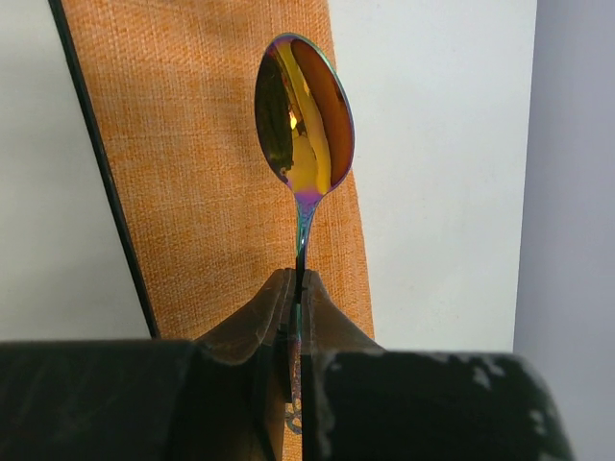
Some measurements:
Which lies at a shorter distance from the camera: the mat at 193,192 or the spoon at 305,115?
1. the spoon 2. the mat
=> 1.
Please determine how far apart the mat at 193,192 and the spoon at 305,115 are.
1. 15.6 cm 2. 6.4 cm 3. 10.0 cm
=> 2.
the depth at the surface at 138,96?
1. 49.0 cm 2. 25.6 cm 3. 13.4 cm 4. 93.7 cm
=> 3.
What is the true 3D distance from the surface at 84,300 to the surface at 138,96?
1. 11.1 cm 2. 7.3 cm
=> 2.
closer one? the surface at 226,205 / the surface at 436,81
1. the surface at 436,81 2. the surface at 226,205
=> 2.
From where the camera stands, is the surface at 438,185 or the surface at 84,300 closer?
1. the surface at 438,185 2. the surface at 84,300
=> 2.
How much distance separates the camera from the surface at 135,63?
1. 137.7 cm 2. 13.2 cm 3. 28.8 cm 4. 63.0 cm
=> 2.
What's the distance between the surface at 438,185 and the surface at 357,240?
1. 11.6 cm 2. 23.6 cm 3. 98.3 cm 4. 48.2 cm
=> 1.
